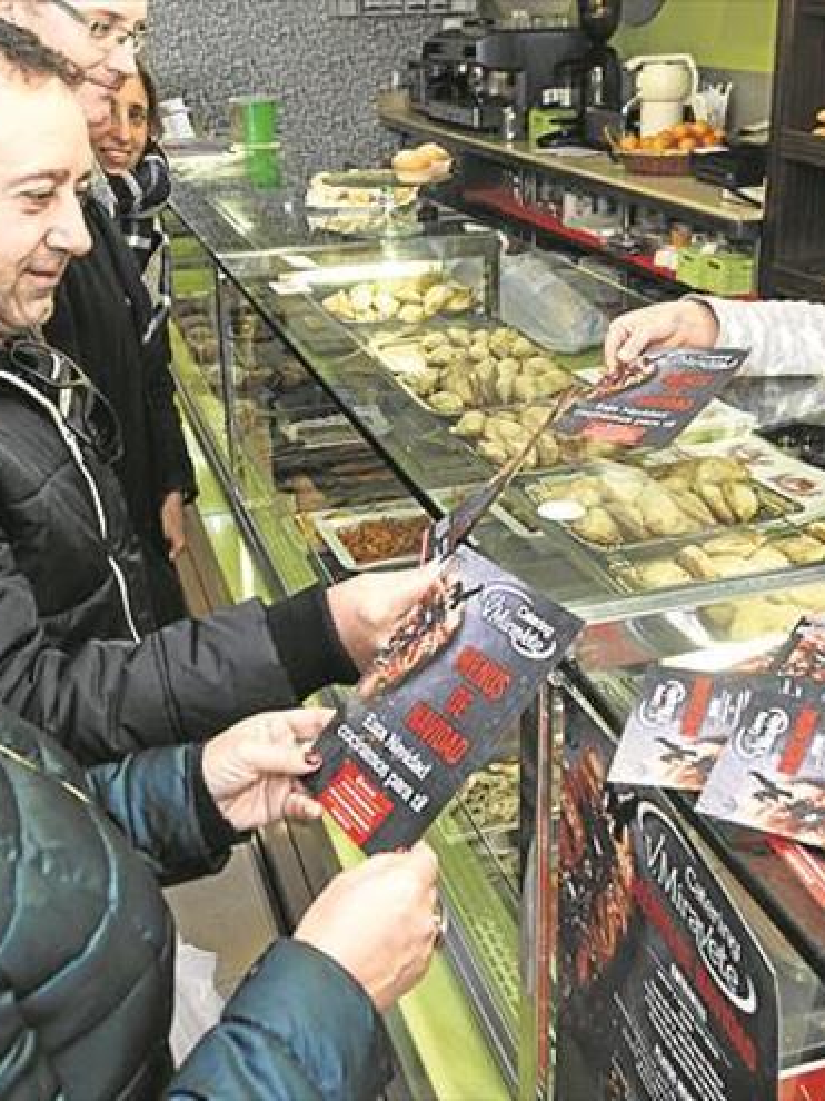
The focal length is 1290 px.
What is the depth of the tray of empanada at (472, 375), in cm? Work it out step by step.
Opposite edges: (370, 347), (575, 380)
Actual size ≈ 33.6 cm
Apparent size = sqrt((575 - 370)^2 + (380 - 347)^2) = 208 px
Depth = focal length * actual size / apparent size = 1290 * 33.6 / 208 = 208.4 cm
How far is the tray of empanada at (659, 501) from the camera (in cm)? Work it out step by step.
Opposite edges: (541, 519), (761, 484)
Actual size ≈ 27.0 cm
Apparent size = sqrt((761 - 541)^2 + (519 - 484)^2) = 223 px
Depth = focal length * actual size / apparent size = 1290 * 27.0 / 223 = 156.2 cm
